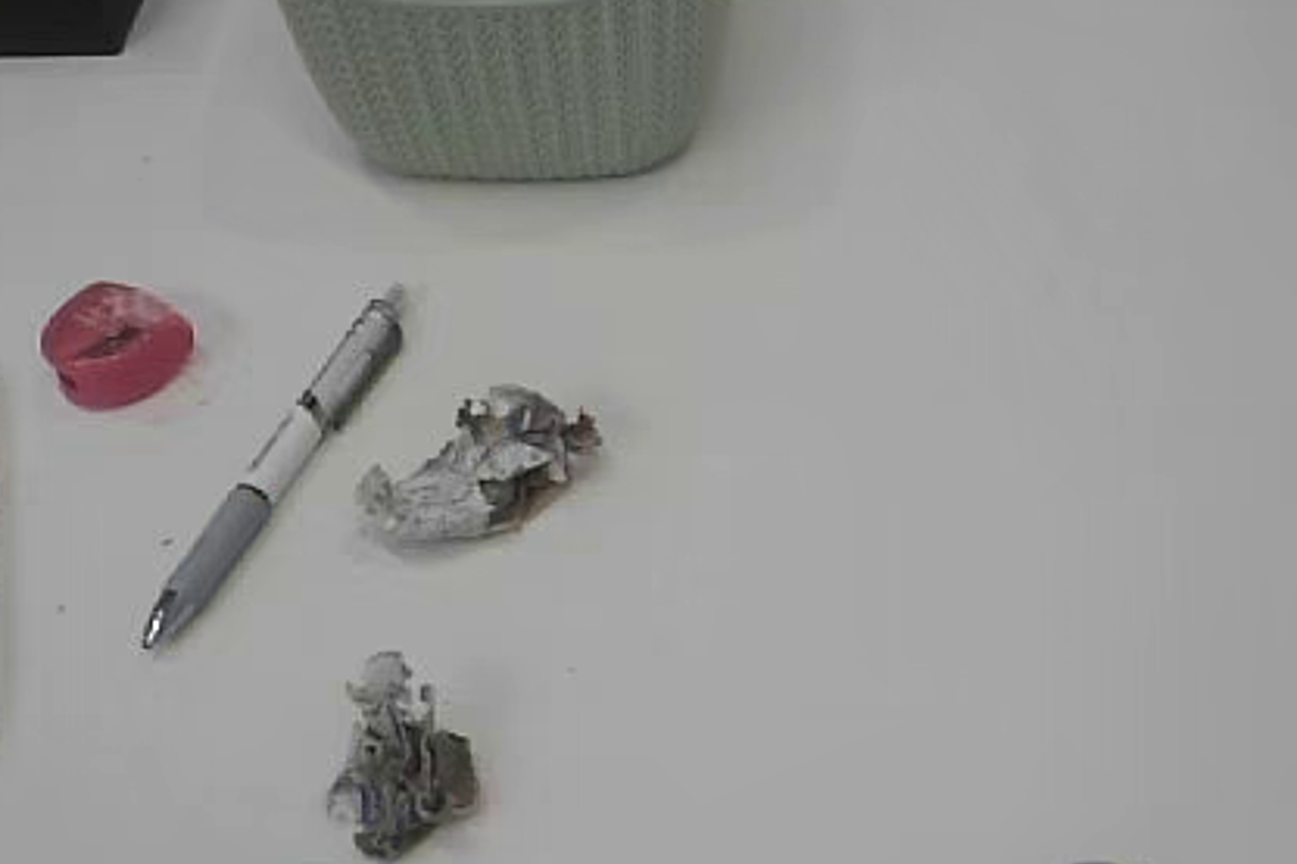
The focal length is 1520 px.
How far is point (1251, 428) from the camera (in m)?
0.448
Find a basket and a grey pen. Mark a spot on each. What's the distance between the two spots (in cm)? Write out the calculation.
Basket: at (519, 45), depth ≈ 47.4 cm
Grey pen: at (372, 341), depth ≈ 47.5 cm
Difference across the image ≈ 10.2 cm
Depth difference = 47.5 - 47.4 = 0.1 cm
Total distance = sqrt(difference across the image^2 + depth difference^2) = sqrt(10.2^2 + 0.1^2) = 10.2 cm
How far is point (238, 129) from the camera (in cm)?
55.7
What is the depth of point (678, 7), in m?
0.473
